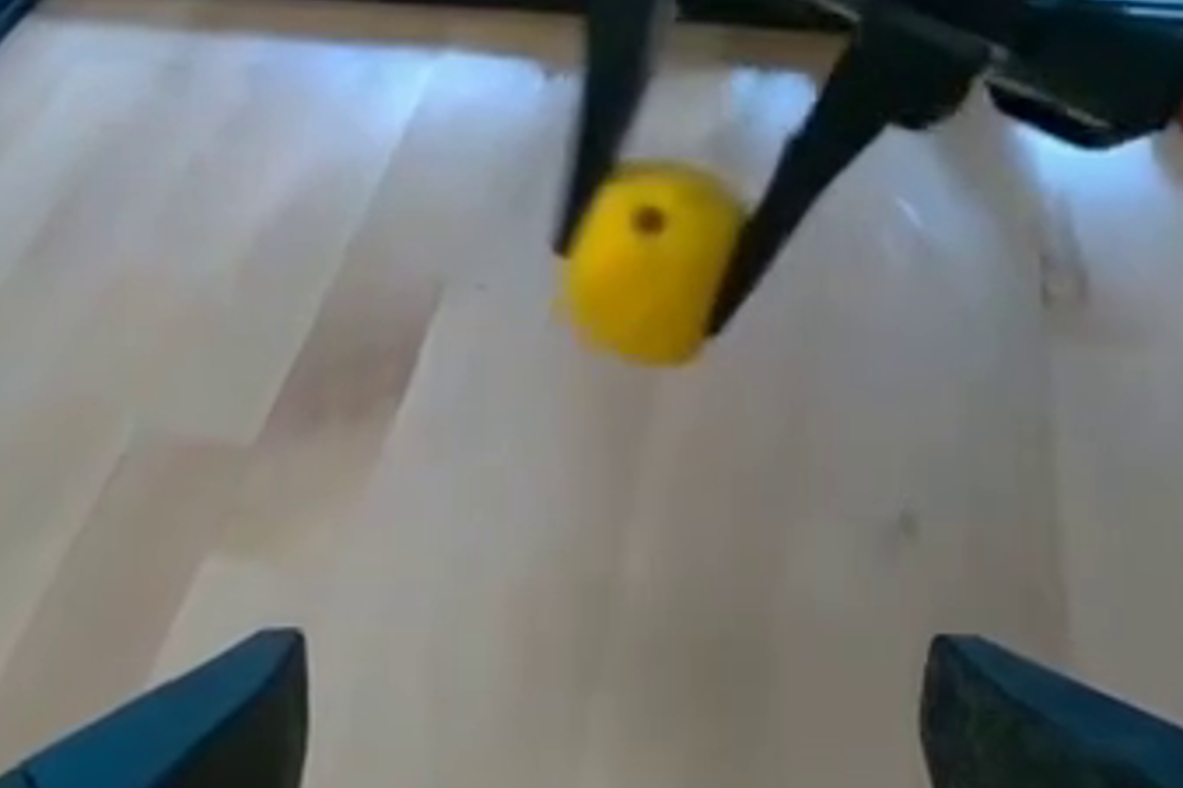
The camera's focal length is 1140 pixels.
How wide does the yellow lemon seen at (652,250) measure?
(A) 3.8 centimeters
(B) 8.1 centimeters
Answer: A
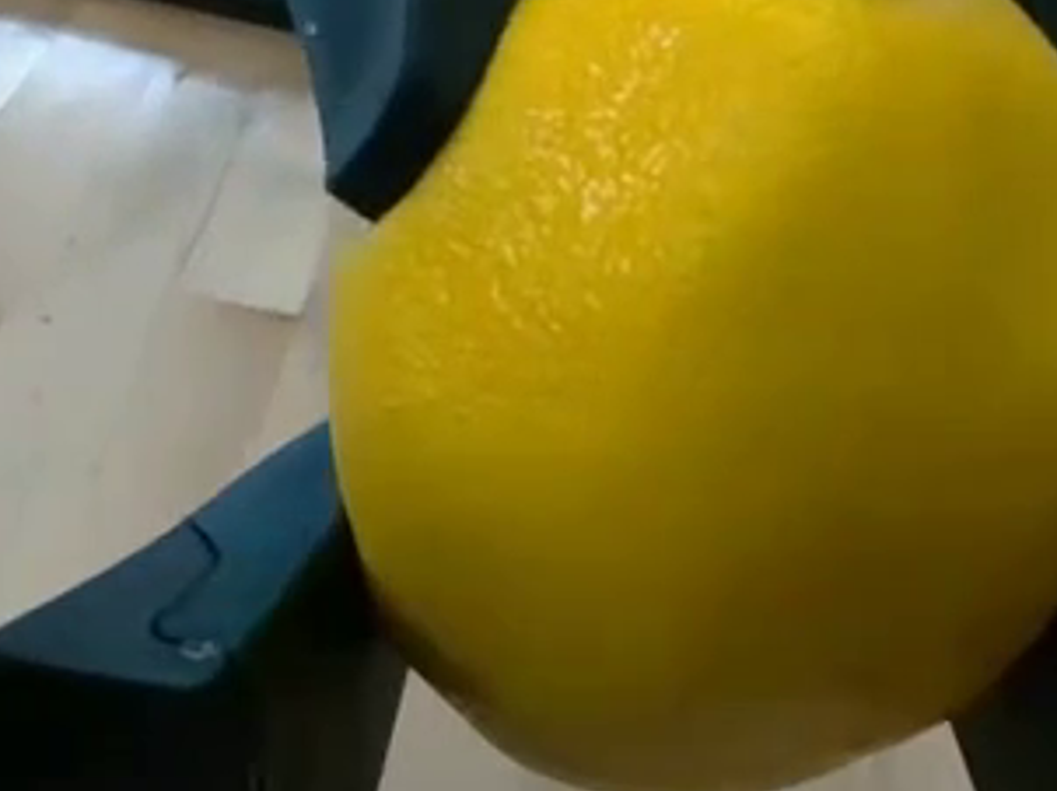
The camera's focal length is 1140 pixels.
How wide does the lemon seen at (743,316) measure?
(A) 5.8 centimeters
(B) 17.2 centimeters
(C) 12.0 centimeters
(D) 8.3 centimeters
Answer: A
